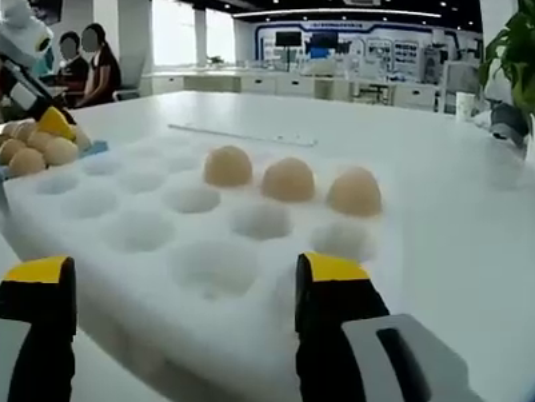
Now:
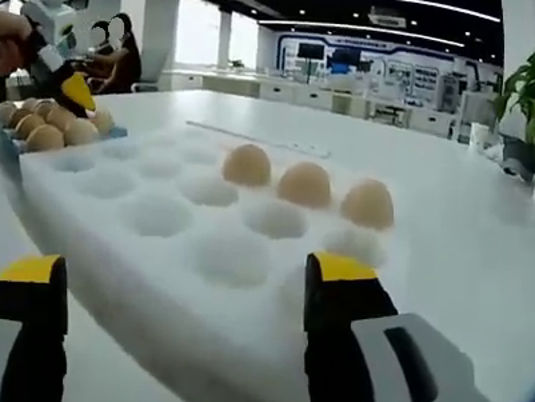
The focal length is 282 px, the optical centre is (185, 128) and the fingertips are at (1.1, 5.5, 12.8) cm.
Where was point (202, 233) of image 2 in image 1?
[186, 242]
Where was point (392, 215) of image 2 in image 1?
[381, 202]
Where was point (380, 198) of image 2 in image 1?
[367, 186]
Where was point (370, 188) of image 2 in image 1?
[355, 177]
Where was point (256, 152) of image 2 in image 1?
[236, 153]
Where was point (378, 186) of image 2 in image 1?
[363, 173]
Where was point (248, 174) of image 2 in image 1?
[230, 176]
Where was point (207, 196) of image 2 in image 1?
[190, 204]
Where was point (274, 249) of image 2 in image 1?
[261, 251]
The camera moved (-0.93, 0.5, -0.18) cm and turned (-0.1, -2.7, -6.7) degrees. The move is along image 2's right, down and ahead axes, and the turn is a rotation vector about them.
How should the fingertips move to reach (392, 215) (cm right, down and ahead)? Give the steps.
Same point in image 1: (381, 202)
Lens distortion: too large to triangulate
Estimated depth ≈ 15.1 cm
Right of the camera ≈ 14.6 cm
Down from the camera ≈ 6.1 cm
From the fingertips = (right, down, depth) − fingertips = (14.6, 6.1, 15.1) − (1.1, 5.5, 12.8) = (13.5, 0.6, 2.3) cm
If I closed now, would that point be between the fingertips? no
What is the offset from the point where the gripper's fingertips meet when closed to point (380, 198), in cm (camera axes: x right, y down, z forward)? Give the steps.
Same point in image 1: (367, 186)
Lens distortion: too large to triangulate
Estimated depth ≈ 15.3 cm
Right of the camera ≈ 13.2 cm
Down from the camera ≈ 4.7 cm
From the fingertips = (right, down, depth) − fingertips = (13.2, 4.7, 15.3) − (1.1, 5.5, 12.8) = (12.1, -0.8, 2.5) cm
If I closed now, would that point be between the fingertips? no
